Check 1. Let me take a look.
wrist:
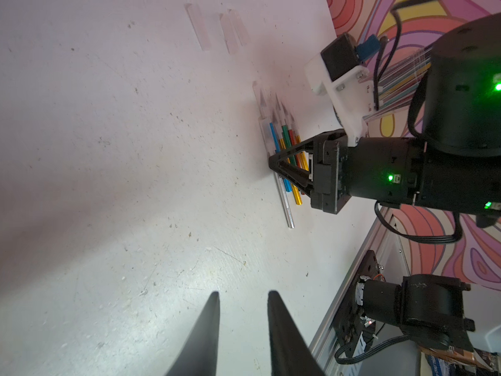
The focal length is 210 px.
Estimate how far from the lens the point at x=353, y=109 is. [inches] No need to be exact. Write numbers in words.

Eight inches.

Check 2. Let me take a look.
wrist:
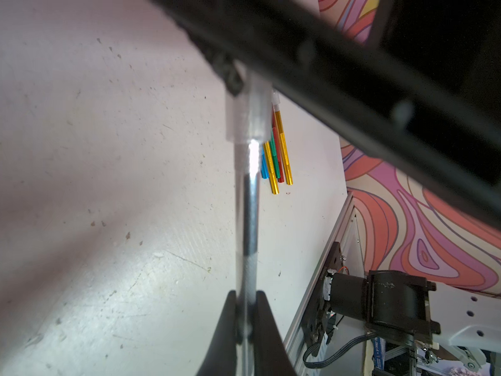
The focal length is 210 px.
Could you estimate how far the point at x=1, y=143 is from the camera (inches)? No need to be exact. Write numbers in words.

Three inches.

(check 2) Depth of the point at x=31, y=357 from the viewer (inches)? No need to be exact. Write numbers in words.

Four inches.

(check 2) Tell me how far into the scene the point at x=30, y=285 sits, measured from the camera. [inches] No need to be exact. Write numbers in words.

Four inches.

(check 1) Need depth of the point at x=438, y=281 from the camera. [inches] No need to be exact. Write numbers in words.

Thirteen inches.

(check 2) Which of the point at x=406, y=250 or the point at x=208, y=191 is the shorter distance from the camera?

The point at x=208, y=191.

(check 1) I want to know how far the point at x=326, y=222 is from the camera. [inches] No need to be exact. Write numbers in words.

Fourteen inches.

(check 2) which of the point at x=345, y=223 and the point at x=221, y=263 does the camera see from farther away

The point at x=345, y=223.

